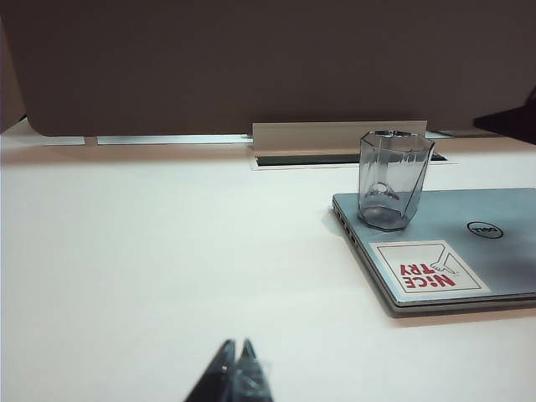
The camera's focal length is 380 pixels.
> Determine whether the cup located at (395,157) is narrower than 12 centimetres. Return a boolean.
true
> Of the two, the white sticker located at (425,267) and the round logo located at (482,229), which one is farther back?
Between the white sticker located at (425,267) and the round logo located at (482,229), the object deeper in the scene is the round logo.
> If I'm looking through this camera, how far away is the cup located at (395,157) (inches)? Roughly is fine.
The cup located at (395,157) has a depth from the camera of 16 inches.
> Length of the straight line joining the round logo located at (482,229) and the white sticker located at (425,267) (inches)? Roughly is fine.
From the round logo located at (482,229) to the white sticker located at (425,267) it is 5 inches.
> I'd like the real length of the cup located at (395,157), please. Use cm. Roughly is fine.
Physically, the cup located at (395,157) is about 12 centimetres in length.
